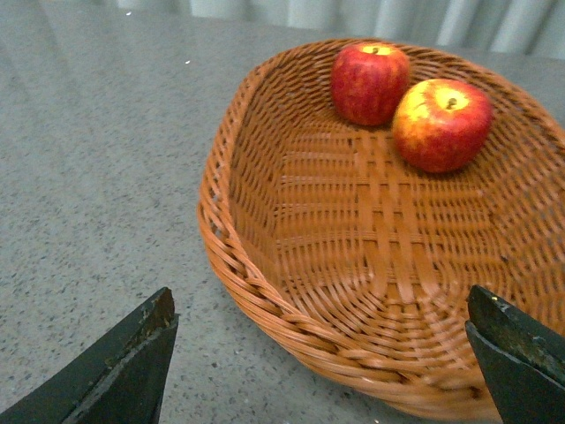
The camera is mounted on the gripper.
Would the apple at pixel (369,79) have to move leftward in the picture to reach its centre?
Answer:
Yes.
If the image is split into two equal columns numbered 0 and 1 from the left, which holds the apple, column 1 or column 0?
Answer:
Column 1.
